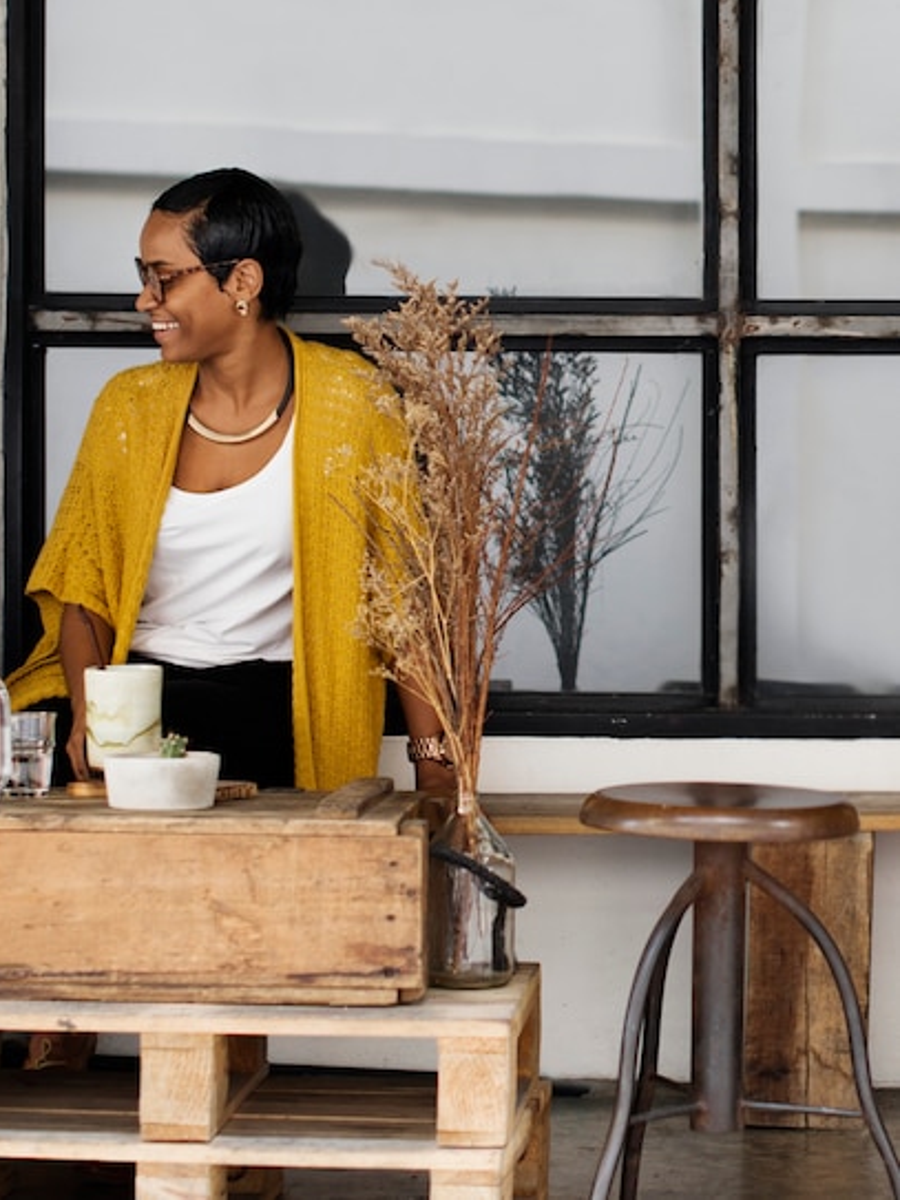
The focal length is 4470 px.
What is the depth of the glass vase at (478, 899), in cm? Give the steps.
Edges: (479, 808), (479, 988)
True size ≈ 25.0 cm
Apparent size = 988 - 808 = 180 px
Depth = focal length × true size / apparent size = 4470 × 25.0 / 180 = 620.8 cm
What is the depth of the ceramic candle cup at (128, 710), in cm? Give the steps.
Edges: (102, 668), (102, 770)
True size ≈ 14.4 cm
Apparent size = 770 - 668 = 102 px
Depth = focal length × true size / apparent size = 4470 × 14.4 / 102 = 631.1 cm
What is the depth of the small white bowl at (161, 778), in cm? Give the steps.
Edges: (104, 781), (218, 781)
True size ≈ 15.2 cm
Apparent size = 218 - 104 = 114 px
Depth = focal length × true size / apparent size = 4470 × 15.2 / 114 = 596.0 cm
